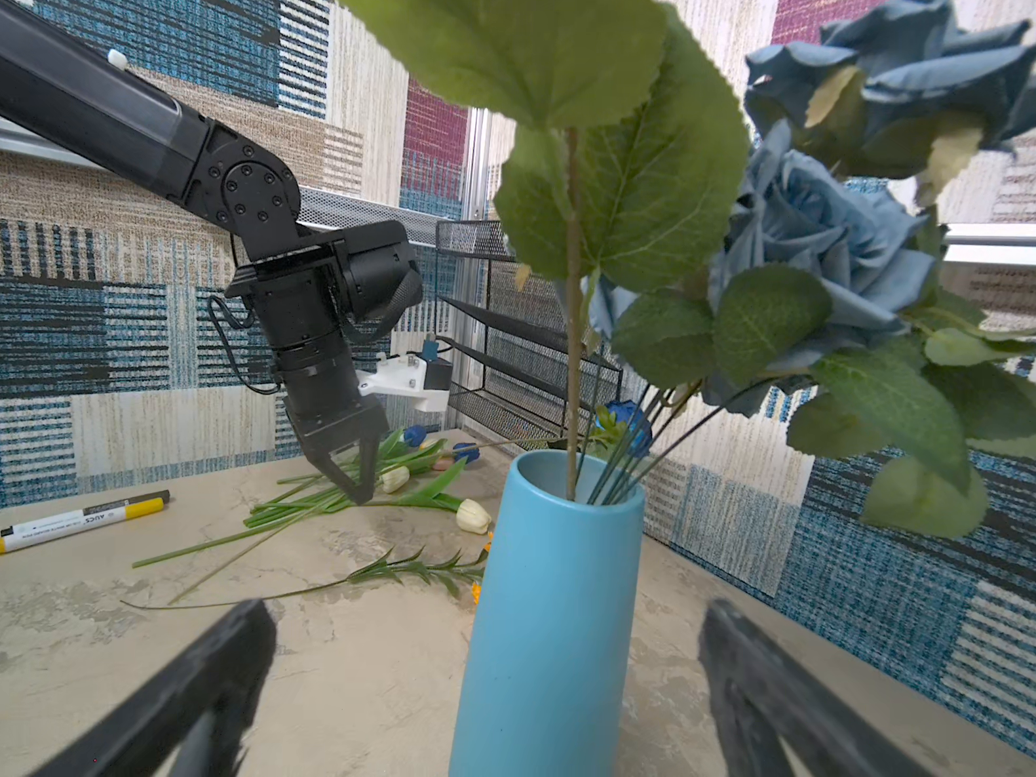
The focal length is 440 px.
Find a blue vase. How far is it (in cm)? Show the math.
Location: (546, 666)
Opposite edges: (477, 609), (630, 634)
Size in pixels = √((630 - 477)² + (634 - 609)²) = 155 px
Physical size ≈ 7.8 cm
Depth = focal length · physical size / size in pixels = 440 · 7.8 / 155 = 22.1 cm
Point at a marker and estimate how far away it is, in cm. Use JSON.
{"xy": [126, 510], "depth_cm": 51.7}
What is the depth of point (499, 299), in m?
0.847
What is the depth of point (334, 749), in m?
0.307
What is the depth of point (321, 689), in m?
0.348
